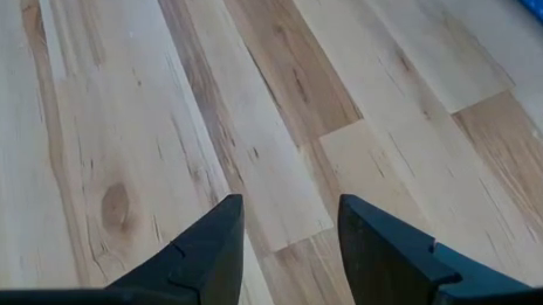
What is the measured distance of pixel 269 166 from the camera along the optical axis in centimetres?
21.8

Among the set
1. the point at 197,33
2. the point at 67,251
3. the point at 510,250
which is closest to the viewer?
the point at 510,250

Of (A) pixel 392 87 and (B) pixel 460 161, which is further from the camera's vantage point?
(A) pixel 392 87

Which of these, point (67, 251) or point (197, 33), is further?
point (197, 33)

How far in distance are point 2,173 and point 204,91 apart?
0.138 meters

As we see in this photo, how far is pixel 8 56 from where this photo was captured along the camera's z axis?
272 mm

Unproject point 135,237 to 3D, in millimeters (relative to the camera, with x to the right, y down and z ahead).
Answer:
(-76, 47, 209)

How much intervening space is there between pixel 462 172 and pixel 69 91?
25.0 centimetres

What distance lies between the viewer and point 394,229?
3.25 inches

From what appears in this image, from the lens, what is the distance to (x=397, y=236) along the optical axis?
7.9 cm

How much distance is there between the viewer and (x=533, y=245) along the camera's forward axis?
18.8 cm

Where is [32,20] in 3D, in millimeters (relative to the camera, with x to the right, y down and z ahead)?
(-185, -102, 284)

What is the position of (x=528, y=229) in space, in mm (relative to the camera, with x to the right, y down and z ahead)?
(127, 38, 192)

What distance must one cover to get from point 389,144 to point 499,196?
0.061 meters

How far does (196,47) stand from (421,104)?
150mm

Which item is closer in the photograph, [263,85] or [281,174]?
[281,174]

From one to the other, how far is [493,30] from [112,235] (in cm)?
26.0

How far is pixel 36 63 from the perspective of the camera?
0.267 metres

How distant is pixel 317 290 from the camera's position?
0.190 meters

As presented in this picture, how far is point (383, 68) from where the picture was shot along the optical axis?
236 millimetres

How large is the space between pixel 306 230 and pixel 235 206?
0.369 feet

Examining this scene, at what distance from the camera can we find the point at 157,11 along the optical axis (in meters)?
0.274

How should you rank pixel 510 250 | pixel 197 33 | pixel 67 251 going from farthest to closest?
1. pixel 197 33
2. pixel 67 251
3. pixel 510 250
